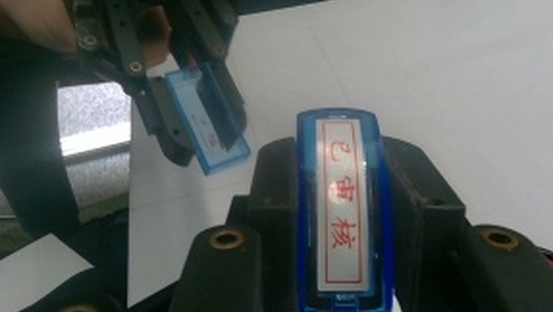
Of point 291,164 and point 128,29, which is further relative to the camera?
point 128,29

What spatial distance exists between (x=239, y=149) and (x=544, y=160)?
251 millimetres

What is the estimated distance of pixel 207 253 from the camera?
0.07 metres

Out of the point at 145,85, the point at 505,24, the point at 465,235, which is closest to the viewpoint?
the point at 465,235

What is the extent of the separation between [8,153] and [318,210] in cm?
43.0

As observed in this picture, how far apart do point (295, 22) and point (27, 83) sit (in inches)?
10.87

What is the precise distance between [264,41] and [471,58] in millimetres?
215

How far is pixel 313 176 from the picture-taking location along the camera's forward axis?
0.297 feet

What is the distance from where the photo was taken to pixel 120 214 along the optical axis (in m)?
0.42

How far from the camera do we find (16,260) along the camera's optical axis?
344 mm

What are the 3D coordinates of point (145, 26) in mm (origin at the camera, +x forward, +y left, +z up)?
(239, 74, 74)

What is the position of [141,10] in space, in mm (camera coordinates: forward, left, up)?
(230, 73, 79)

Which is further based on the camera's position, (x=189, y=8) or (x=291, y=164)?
(x=189, y=8)

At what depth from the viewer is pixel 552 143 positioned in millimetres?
324

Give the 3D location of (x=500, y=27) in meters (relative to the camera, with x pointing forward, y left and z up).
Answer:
(0.434, -0.241, 0.138)

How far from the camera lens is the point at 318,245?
86mm

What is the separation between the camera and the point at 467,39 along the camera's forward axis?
42.6 centimetres

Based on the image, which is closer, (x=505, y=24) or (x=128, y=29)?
(x=128, y=29)

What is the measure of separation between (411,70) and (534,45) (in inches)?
5.26

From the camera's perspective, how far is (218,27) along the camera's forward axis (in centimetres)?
22.2

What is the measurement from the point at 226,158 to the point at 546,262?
0.501 ft

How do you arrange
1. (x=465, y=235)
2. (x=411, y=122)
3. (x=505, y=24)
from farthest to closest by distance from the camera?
1. (x=505, y=24)
2. (x=411, y=122)
3. (x=465, y=235)

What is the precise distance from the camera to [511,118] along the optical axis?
34.7 cm
